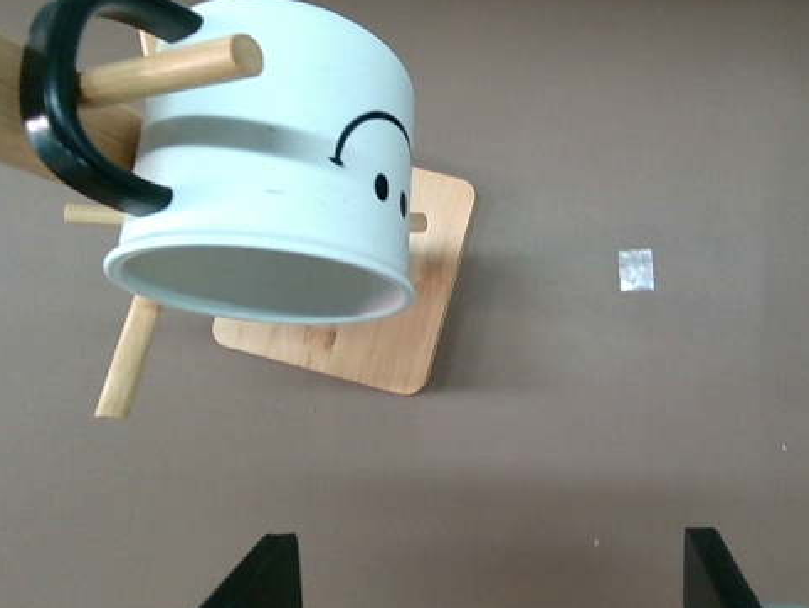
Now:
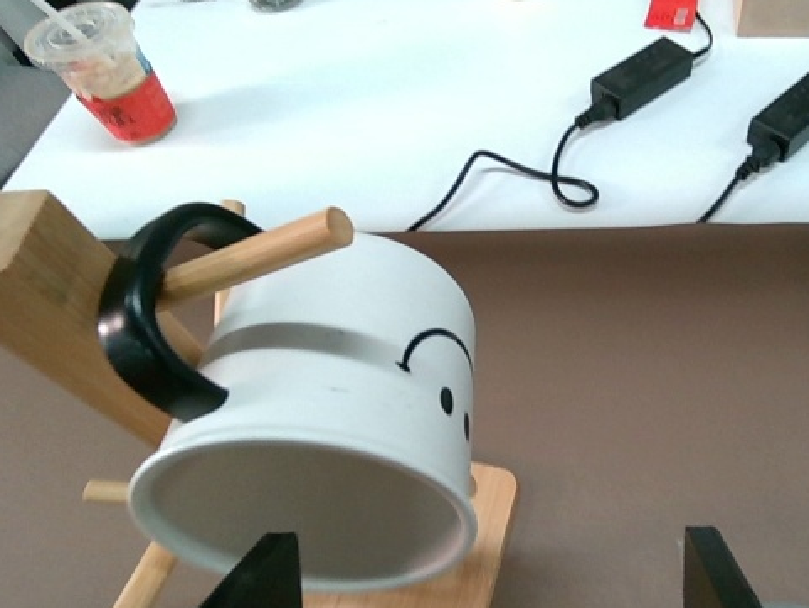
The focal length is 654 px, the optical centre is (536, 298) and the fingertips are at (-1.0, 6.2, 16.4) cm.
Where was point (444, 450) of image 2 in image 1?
[382, 237]
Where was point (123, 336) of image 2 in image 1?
[51, 137]
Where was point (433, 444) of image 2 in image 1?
[370, 235]
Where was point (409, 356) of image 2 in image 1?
[341, 148]
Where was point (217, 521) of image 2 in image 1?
[190, 281]
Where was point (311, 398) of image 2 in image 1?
[252, 200]
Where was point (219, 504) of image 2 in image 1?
[189, 268]
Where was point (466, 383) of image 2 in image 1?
[403, 162]
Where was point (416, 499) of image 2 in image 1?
[360, 277]
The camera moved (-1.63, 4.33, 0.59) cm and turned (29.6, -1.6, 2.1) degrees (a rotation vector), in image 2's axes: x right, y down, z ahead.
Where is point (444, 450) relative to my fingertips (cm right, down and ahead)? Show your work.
In image 1: (382, 237)
Lens distortion: small
Without the rotation = (382, 237) rotated by (-29.6, 1.6, -2.1) degrees = (392, 598)
Parallax in y = 598 - 450 = 148 px
Pixels from centre = 598 - 298 = 300 px
Depth = (focal length * move down - pixels from centre * move ahead) / parallax = (654 * 4.33 - 300 * 0.59) / 148 = (2831.82 - 177) / 148 = 2654.82 / 148 = 17.9 cm
Right of the camera = (x - centre x) * depth / focal length = (444 - 536) * 17.9 / 654 = -2.5 cm
Down from the camera = (y - centre y) * depth / focal length = (450 - 298) * 17.9 / 654 = 4.2 cm
Offset = (right, down, depth) - fingertips = (-2.5, 4.2, 17.9) - (-1.0, 6.2, 16.4) = (-1.5, -2.0, 1.5) cm
Between the fingers? no
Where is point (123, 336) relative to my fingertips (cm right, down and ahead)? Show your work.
In image 1: (51, 137)
Lens distortion: small
Without the rotation = (51, 137) rotated by (-29.6, 1.6, -2.1) degrees = (72, 500)
Parallax in y = 500 - 336 = 164 px
Pixels from centre = 500 - 298 = 202 px
Depth = (focal length * move down - pixels from centre * move ahead) / parallax = (654 * 4.33 - 202 * 0.59) / 164 = (2831.82 - 119.18) / 164 = 2712.64 / 164 = 16.5 cm
Right of the camera = (x - centre x) * depth / focal length = (123 - 536) * 16.5 / 654 = -10.4 cm
Down from the camera = (y - centre y) * depth / focal length = (336 - 298) * 16.5 / 654 = 1.0 cm
Offset = (right, down, depth) - fingertips = (-10.4, 1.0, 16.5) - (-1.0, 6.2, 16.4) = (-9.4, -5.2, 0.1) cm
Between the fingers? no
